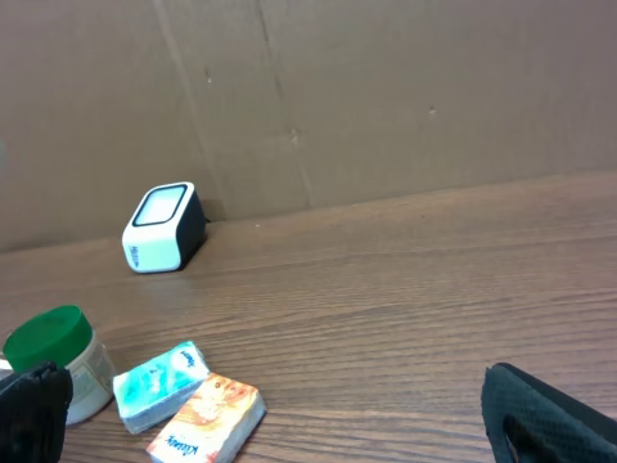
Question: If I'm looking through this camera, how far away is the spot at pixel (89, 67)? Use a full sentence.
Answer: By my estimate, the spot at pixel (89, 67) is 24.4 inches from the camera.

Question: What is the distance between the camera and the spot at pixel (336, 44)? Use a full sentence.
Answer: The estimated depth of the spot at pixel (336, 44) from the camera is 21.4 inches.

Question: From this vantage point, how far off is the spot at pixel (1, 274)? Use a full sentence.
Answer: Looking through the camera, the spot at pixel (1, 274) is about 28.5 inches away.

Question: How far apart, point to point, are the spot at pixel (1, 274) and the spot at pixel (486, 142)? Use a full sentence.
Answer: Going straight from the spot at pixel (1, 274) to the spot at pixel (486, 142) covers 32.9 inches.

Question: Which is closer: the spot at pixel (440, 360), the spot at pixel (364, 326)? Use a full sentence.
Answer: The spot at pixel (440, 360) and the spot at pixel (364, 326) differ in depth, and the closer of them is the spot at pixel (440, 360).

